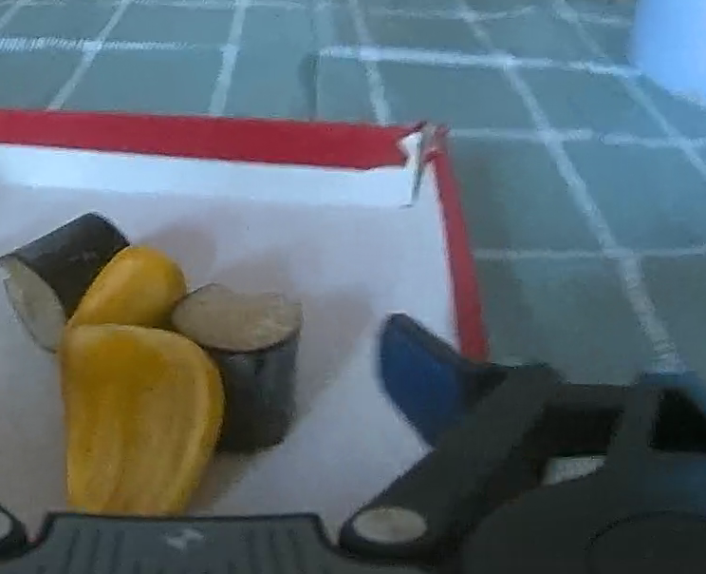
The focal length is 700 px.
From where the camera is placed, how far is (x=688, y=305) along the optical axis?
0.870 ft

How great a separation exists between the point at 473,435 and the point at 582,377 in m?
0.166

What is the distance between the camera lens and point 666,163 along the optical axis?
358mm

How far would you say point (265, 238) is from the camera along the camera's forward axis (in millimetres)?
269

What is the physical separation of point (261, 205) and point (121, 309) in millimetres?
116

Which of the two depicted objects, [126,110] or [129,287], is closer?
[129,287]

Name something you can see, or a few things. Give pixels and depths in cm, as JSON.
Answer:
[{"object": "red tray", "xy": [457, 252], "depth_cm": 22.6}]

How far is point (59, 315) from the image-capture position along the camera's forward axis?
0.195 meters

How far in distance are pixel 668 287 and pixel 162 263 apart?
0.202 metres

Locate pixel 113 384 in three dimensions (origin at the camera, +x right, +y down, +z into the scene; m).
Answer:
(-0.054, 0.023, 0.156)

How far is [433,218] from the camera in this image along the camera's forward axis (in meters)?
0.272

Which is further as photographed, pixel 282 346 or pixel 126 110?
pixel 126 110

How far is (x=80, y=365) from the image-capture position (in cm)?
15.9

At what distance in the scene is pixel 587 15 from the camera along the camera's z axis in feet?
1.805

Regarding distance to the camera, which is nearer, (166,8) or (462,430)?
(462,430)

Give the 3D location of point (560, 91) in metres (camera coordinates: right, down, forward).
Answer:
(0.133, -0.114, 0.419)

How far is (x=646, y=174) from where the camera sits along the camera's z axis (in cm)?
34.7

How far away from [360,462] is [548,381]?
0.360 feet
